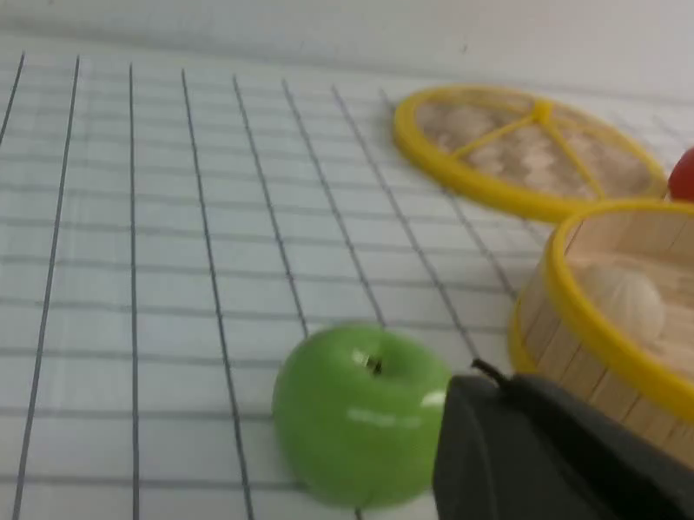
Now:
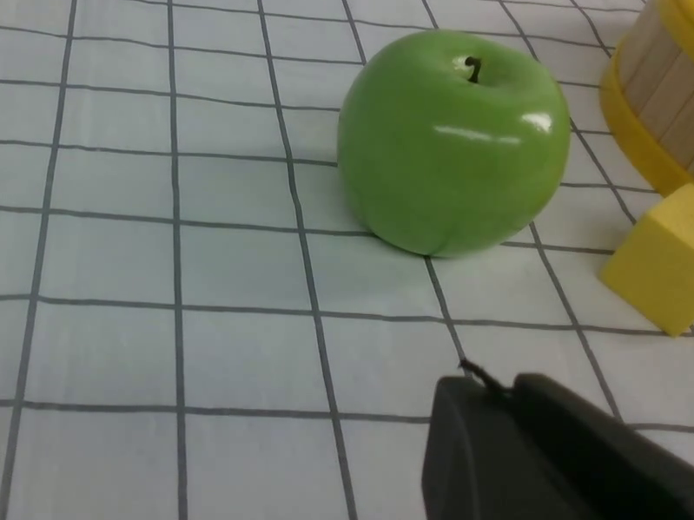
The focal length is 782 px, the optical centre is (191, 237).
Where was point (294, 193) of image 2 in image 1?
[240, 450]
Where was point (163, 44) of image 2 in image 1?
[127, 307]
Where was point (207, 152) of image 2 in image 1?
[164, 410]
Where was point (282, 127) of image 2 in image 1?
[230, 384]
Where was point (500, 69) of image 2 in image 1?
[399, 362]
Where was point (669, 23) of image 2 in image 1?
[550, 295]
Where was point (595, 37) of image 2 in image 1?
[502, 281]
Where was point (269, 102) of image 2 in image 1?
[219, 359]
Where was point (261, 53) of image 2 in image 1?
[212, 311]
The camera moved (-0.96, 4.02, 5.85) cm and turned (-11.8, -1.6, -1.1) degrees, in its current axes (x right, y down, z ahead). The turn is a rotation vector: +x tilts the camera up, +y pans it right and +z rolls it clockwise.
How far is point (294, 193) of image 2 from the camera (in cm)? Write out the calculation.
In image 1: (240, 450)
Lens distortion: small
With the camera's turn undone = (240, 450) rotated by (11.8, 1.6, 1.1) degrees = (258, 285)
Shift in y = 285 - 193 = 92 px
Pixels from centre = 285 - 237 = 48 px
Depth = (focal length · move down - pixels from centre · move ahead) / shift = (782 · 4.02 - 48 · 5.85) / 92 = (3143.64 - 280.8) / 92 = 2862.84 / 92 = 31.1 cm
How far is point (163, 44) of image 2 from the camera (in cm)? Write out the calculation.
In image 1: (127, 307)
Lens distortion: small
With the camera's turn undone = (127, 307) rotated by (11.8, 1.6, 1.1) degrees = (149, 144)
Shift in y = 144 - 44 = 100 px
Pixels from centre = 144 - 237 = -93 px
Depth = (focal length · move down - pixels from centre · move ahead) / shift = (782 · 4.02 - (-93) · 5.85) / 100 = (3143.64 - (-544.05)) / 100 = 3687.69 / 100 = 36.9 cm
